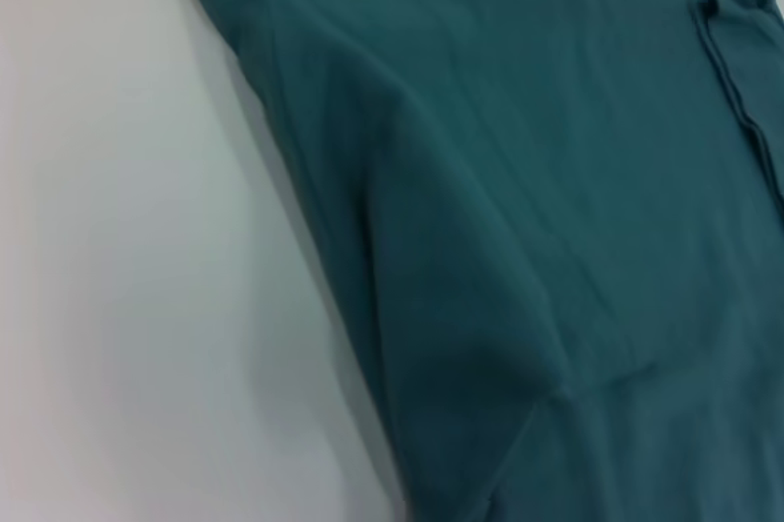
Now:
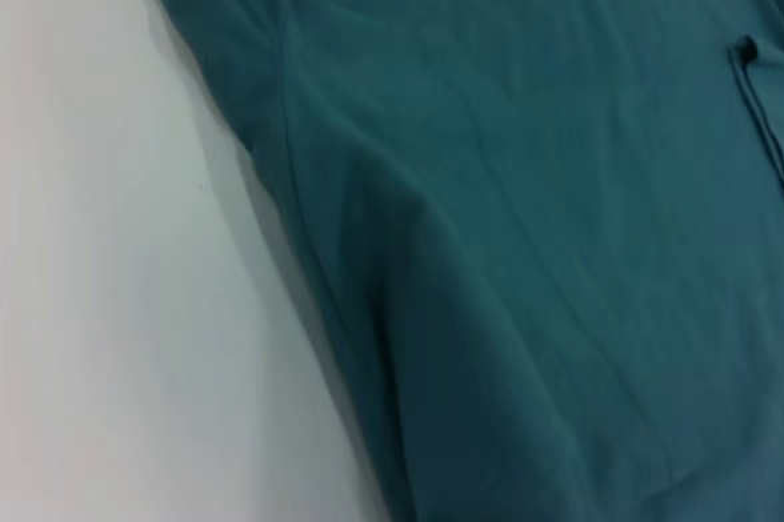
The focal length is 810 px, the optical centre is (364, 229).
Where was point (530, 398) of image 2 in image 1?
[501, 265]
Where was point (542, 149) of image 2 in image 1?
[513, 75]
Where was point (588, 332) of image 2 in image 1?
[556, 234]
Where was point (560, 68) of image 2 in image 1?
[530, 6]
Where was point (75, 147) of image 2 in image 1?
[72, 34]
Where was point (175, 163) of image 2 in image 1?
[166, 57]
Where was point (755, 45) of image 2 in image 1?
[716, 1]
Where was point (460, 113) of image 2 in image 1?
[436, 36]
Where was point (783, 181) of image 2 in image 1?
[741, 123]
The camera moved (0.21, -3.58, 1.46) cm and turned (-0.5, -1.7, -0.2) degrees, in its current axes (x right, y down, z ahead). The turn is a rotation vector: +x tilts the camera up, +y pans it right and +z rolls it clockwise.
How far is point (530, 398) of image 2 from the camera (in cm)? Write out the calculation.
In image 1: (501, 265)
Lens distortion: small
With the camera's turn undone = (501, 265) rotated by (0.5, 1.7, 0.2) degrees = (526, 259)
Parallax in y = 259 - 398 = -139 px
Pixels from centre = 259 - 229 = 30 px
Depth = (focal length * move down - pixels from centre * move ahead) / parallax = (810 * (-3.58) - 30 * 1.46) / (-139) = (-2899.8 - 43.8) / (-139) = -2943.6 / (-139) = 21.2 cm
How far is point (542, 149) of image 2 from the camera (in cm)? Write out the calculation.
In image 1: (513, 75)
Lens distortion: small
With the camera's turn undone = (513, 75) rotated by (0.5, 1.7, 0.2) degrees = (539, 67)
Parallax in y = 67 - 149 = -82 px
Pixels from centre = 67 - 229 = -162 px
Depth = (focal length * move down - pixels from centre * move ahead) / parallax = (810 * (-3.58) - (-162) * 1.46) / (-82) = (-2899.8 - (-236.52)) / (-82) = -2663.28 / (-82) = 32.5 cm
